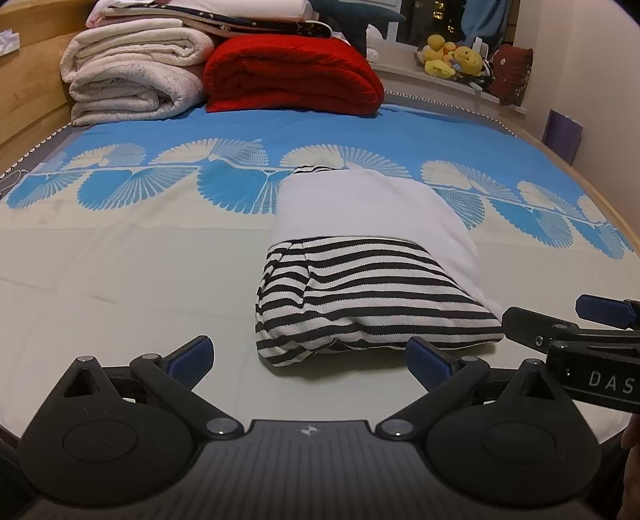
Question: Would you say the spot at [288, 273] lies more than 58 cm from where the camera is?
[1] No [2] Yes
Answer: 1

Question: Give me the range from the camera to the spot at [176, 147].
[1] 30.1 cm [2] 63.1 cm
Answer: 2

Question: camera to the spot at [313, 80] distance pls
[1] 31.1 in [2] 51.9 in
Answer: 1

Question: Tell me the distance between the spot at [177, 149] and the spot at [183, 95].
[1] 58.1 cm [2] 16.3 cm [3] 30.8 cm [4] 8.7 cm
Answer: 3

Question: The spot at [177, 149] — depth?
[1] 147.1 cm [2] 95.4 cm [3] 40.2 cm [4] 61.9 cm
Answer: 4

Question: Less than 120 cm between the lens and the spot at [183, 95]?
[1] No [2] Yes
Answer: 2

